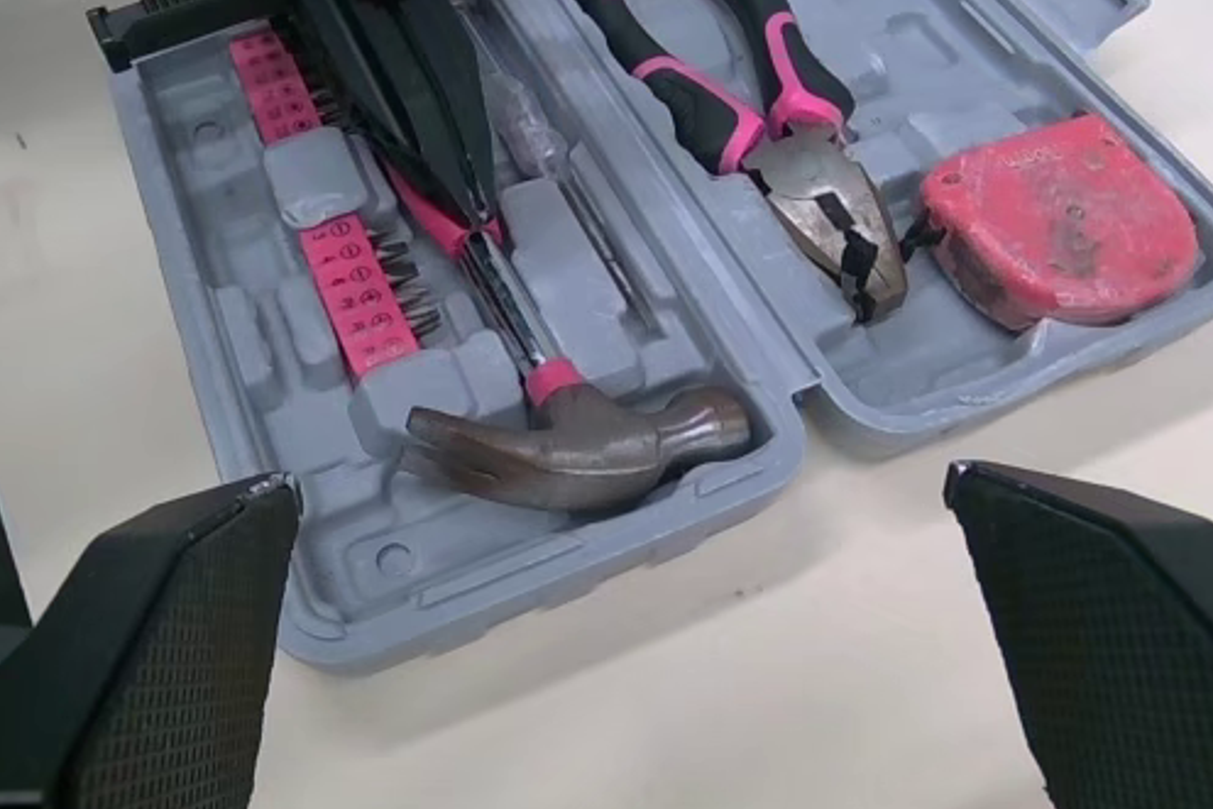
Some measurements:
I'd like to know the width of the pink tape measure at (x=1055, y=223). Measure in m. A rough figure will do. About 0.06 meters.
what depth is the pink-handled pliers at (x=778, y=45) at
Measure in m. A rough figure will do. About 0.26 meters.
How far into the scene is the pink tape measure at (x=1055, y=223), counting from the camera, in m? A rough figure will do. About 0.23 meters.
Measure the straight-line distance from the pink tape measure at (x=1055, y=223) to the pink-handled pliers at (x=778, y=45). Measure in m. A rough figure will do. About 0.09 meters.
